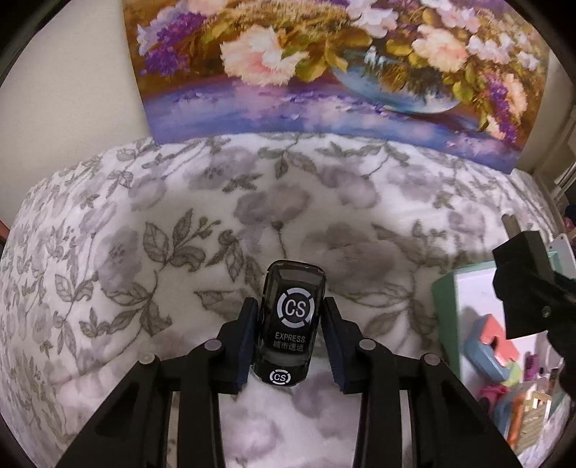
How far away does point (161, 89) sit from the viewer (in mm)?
178

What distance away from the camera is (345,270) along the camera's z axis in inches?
6.25

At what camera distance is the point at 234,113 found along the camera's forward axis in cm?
21.7

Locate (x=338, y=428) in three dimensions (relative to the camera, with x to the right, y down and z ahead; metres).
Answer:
(0.035, 0.124, 0.111)

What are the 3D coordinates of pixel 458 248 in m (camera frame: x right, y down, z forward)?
(0.164, 0.002, 0.166)

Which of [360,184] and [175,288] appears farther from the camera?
[360,184]

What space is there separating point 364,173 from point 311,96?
0.341ft

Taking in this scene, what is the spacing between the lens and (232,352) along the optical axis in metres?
0.075

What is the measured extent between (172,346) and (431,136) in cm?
36.5

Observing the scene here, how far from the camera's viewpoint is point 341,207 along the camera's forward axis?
188 millimetres

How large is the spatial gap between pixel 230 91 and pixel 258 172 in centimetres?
10.6

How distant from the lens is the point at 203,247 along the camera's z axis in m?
0.172

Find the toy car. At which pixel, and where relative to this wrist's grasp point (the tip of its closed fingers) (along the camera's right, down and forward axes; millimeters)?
(292,326), offset (3, 2, -32)

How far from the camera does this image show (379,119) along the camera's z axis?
0.216 m

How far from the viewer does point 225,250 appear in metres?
0.170

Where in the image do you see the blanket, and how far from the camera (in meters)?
(180, 223), 0.182 meters

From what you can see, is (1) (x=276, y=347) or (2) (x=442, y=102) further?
(2) (x=442, y=102)

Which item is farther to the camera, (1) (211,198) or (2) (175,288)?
(1) (211,198)

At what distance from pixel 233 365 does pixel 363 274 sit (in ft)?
0.391
